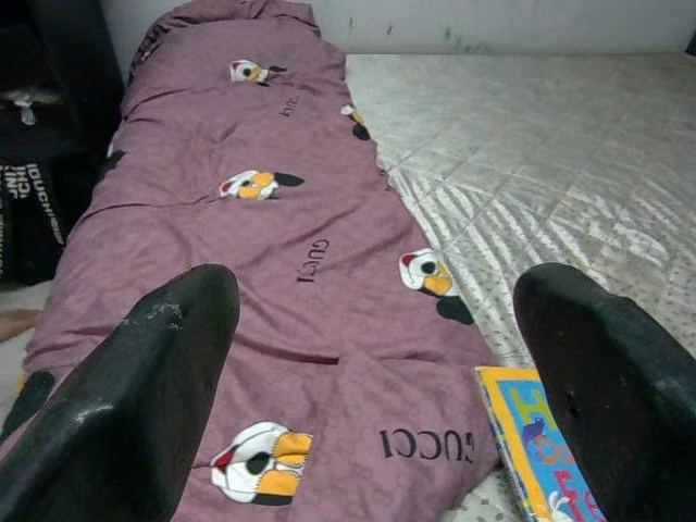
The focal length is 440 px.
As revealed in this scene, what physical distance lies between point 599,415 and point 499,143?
927 millimetres

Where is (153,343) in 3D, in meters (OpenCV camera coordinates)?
(-0.029, 0.012, 0.065)

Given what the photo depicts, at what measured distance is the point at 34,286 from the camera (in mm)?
1023

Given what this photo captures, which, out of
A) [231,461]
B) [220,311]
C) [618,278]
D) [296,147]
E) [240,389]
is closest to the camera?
[220,311]

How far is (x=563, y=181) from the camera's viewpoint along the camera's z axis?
808mm

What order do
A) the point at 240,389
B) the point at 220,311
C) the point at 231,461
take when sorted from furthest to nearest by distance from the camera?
the point at 240,389
the point at 231,461
the point at 220,311

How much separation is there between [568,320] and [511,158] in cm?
85.9

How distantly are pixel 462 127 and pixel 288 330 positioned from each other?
0.676 m

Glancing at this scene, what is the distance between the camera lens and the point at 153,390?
61 mm

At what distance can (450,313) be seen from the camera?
52.1 centimetres

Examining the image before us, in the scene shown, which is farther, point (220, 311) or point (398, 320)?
point (398, 320)

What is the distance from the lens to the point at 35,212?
957mm

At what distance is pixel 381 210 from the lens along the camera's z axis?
2.157 ft

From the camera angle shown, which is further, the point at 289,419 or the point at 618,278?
the point at 618,278

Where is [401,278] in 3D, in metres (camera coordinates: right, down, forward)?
(0.066, 0.022, 0.562)

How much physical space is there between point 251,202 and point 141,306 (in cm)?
61.2

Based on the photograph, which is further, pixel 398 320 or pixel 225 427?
pixel 398 320

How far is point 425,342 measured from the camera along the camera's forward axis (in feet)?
1.561

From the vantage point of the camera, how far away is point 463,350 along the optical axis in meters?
0.477

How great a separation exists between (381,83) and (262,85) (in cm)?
31.2

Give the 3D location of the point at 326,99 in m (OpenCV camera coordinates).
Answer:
(-0.050, -0.350, 0.949)

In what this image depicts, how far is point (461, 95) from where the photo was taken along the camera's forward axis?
43.41 inches

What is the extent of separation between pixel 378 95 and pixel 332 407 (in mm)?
879
